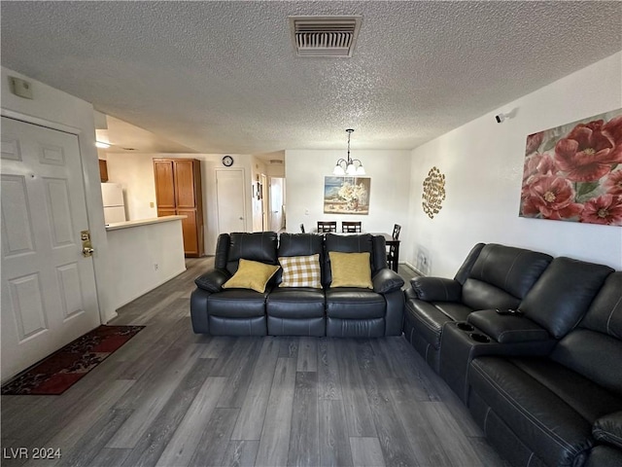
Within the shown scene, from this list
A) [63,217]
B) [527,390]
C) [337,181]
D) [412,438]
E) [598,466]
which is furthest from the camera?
[337,181]

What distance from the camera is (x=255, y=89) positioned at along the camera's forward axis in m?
2.35

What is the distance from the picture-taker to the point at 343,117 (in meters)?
3.17

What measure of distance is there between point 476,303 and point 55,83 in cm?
422

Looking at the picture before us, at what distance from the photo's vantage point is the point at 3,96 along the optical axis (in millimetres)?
1980

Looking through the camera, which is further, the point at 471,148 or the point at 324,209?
the point at 324,209

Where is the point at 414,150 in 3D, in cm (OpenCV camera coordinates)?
(216, -173, 530)

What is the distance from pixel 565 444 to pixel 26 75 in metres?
4.19

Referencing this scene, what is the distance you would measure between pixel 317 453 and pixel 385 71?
2.65 m

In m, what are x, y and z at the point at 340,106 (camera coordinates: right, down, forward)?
(0.33, -1.40, 2.80)

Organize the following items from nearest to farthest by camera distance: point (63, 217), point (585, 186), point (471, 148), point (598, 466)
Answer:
point (598, 466), point (585, 186), point (63, 217), point (471, 148)

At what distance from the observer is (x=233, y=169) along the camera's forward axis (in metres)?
6.20

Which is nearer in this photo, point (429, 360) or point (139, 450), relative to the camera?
point (139, 450)

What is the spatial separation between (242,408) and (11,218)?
237 centimetres

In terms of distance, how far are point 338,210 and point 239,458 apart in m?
4.68

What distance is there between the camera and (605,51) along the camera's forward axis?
1.71 m

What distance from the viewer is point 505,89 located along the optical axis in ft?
7.58

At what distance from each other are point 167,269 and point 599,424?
501cm

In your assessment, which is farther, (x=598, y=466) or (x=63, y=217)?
(x=63, y=217)

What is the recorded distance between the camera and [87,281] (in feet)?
8.98

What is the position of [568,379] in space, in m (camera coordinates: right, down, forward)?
(1.40, 0.80, 1.38)

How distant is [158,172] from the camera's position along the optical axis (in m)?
5.64

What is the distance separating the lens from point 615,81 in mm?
1741
